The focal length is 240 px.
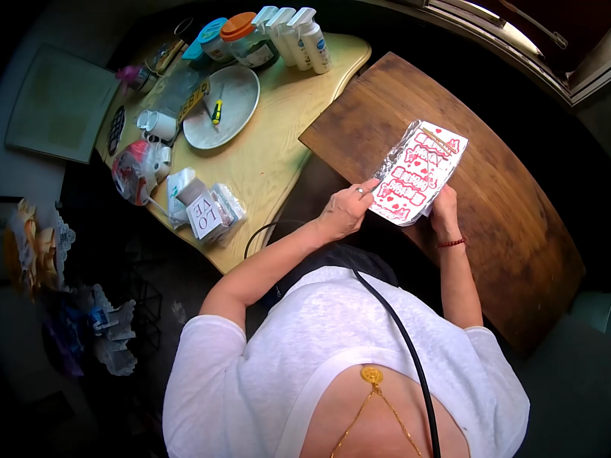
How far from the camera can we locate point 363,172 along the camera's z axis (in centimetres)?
47.9

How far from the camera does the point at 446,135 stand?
15.68 inches

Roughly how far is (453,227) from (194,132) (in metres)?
0.810

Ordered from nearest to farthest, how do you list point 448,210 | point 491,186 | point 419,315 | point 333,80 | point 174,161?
point 419,315 → point 448,210 → point 491,186 → point 333,80 → point 174,161

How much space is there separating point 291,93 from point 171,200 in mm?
502

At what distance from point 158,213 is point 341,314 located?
0.818m

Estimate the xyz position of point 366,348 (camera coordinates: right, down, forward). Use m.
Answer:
(0.058, 0.119, 0.207)

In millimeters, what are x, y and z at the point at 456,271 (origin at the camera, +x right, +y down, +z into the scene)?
(263, 77, 346)

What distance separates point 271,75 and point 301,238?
0.582 meters

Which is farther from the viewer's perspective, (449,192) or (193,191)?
(193,191)

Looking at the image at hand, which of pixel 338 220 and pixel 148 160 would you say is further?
pixel 148 160

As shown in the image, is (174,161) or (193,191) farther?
(174,161)

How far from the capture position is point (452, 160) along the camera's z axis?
15.00 inches

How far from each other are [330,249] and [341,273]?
6.6 centimetres

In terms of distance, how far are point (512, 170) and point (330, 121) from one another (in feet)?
1.486

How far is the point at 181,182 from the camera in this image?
664mm

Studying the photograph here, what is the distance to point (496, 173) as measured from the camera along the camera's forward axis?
0.392m

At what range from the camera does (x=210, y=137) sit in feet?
2.280

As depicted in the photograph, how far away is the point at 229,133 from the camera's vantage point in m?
0.681

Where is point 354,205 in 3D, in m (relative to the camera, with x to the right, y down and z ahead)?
(0.082, -0.039, 0.390)

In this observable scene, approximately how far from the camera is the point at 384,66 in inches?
17.80

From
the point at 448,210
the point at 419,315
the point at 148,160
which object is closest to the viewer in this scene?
the point at 419,315

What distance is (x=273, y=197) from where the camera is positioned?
0.647 metres
